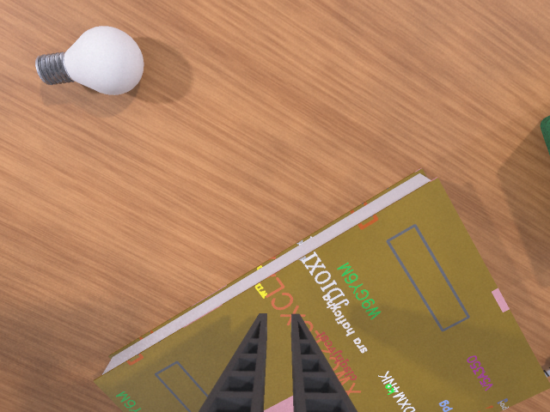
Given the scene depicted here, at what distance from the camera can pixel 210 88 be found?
0.561 feet

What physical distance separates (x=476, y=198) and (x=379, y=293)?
0.218ft

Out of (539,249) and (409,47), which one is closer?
(409,47)

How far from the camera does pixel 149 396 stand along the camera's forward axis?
198 mm

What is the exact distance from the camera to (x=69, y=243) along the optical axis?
193mm

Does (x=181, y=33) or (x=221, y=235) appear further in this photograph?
(x=221, y=235)

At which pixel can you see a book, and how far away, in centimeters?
[364, 312], 18.3 centimeters

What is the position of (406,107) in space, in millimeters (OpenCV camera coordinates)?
(59, -44, 173)

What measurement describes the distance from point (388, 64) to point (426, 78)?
0.059ft

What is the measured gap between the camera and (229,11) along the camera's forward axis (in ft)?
0.53

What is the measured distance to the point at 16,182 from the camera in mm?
184

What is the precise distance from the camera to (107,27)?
0.15m

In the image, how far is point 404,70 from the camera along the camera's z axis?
169 mm

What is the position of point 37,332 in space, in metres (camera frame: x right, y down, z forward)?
(-0.129, 0.069, 0.209)

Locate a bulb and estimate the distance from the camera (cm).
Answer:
(95,62), 14.3 cm

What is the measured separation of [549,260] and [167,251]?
19.4cm

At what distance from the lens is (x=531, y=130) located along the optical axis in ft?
0.58

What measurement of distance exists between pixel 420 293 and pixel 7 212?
0.20 metres
